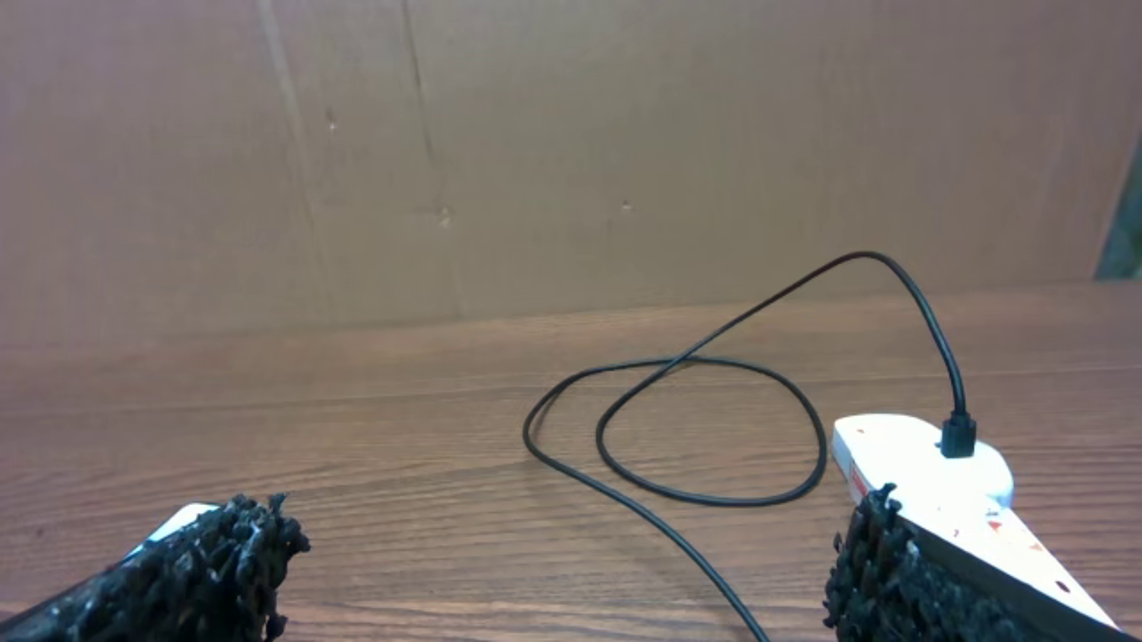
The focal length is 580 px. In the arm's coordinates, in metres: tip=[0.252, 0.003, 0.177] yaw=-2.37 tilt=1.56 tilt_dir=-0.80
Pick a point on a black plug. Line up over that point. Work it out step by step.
Black plug: pixel (957, 437)
Spot straight below the gripper: below the image
Error right in the image: about 0.184 m
Error up in the image: about 0.165 m
Image right, in the arm's axes = (cos(yaw), sin(yaw)) = (cos(-2.37), sin(-2.37)) = (-0.717, -0.697)
Image up, in the arm's axes = (-sin(yaw), cos(yaw)) = (0.697, -0.717)
Move = error right * image right + error up * image up = 0.184 * (-0.717, -0.697) + 0.165 * (0.697, -0.717) = (-0.017, -0.247) m
Target = tip + move = (0.252, 0.003) + (-0.017, -0.247) = (0.235, -0.244) m
Length of the move = sqrt((-0.017)^2 + (-0.247)^2) = 0.248 m
Already lined up (within 0.02 m)? 0.248 >= 0.02, so no
